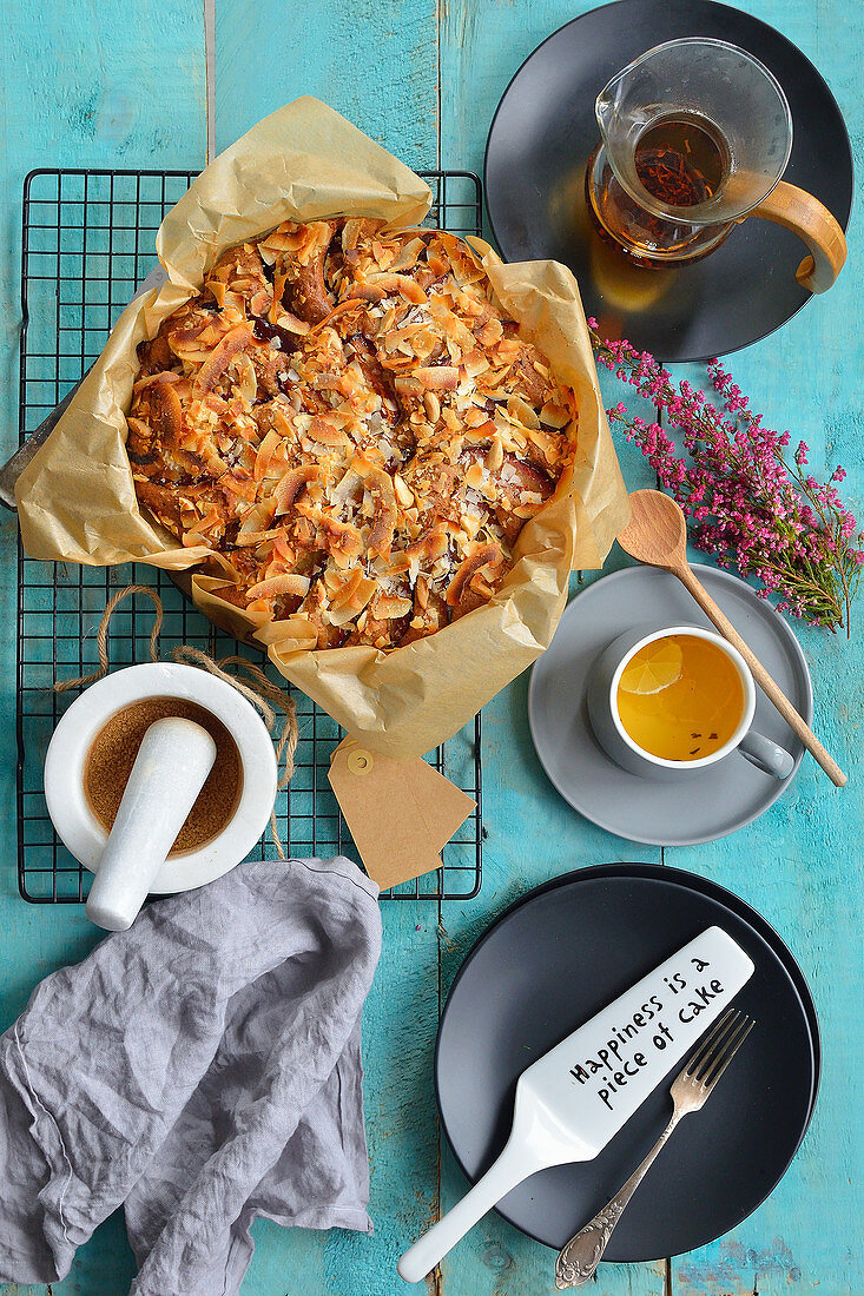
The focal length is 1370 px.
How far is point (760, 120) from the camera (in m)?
0.708
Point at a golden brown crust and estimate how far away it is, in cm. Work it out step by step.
Location: (349, 428)
Edge pixels: (175, 315), (516, 536)
Apparent size = sqrt((516 - 175)^2 + (536 - 315)^2) = 406 px
True size: about 19.4 cm
Distance = focal length * true size / apparent size = 1370 * 19.4 / 406 = 65.5 cm
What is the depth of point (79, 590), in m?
0.747
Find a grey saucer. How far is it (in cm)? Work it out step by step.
Location: (630, 791)
Edge pixels: (650, 568), (663, 845)
Apparent size = sqrt((663 - 650)^2 + (845 - 568)^2) = 277 px
True size: about 15.5 cm
Distance = focal length * true size / apparent size = 1370 * 15.5 / 277 = 76.7 cm
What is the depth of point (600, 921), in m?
0.752
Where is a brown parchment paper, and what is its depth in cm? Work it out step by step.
Location: (114, 522)
Edge pixels: (182, 202), (493, 694)
Apparent size = sqrt((493 - 182)^2 + (694 - 202)^2) = 582 px
True size: about 28.0 cm
Distance = focal length * true size / apparent size = 1370 * 28.0 / 582 = 65.9 cm
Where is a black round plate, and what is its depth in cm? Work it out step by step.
Location: (575, 985)
Edge pixels: (513, 907), (750, 1210)
Apparent size = sqrt((750 - 513)^2 + (1210 - 907)^2) = 385 px
True size: about 21.1 cm
Distance = focal length * true size / apparent size = 1370 * 21.1 / 385 = 75.1 cm
